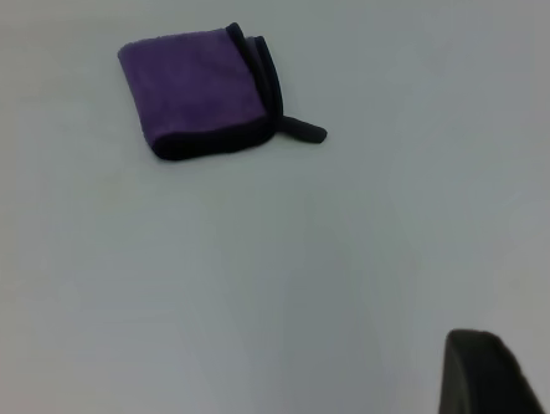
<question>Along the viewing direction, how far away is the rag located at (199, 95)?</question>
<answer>About 23.0 inches</answer>
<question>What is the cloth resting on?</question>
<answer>A plain pale surface</answer>
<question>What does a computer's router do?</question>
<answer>Forwards data between networks</answer>
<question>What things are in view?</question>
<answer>A folded purple cloth with black edging and a loop, a pale surface, and part of a dark object, probably the gripper, at the bottom right.</answer>
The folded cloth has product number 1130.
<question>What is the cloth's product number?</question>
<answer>The cloth's product number is 1130.</answer>
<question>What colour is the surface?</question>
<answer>The surface is pale grey or white.</answer>
